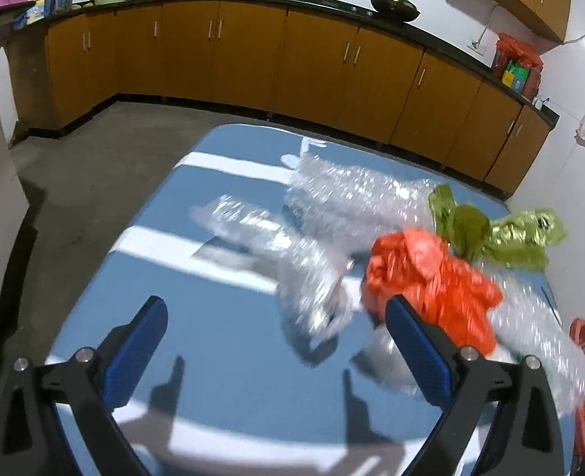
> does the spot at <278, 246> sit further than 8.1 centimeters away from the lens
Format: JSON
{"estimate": true}
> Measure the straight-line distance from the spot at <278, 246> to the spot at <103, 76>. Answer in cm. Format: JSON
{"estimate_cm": 187.2}
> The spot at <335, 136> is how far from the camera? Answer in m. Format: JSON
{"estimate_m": 1.536}
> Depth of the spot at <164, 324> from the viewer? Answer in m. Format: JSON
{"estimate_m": 0.101}
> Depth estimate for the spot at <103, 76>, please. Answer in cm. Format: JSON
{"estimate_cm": 115.4}
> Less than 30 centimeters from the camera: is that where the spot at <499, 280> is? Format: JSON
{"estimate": true}
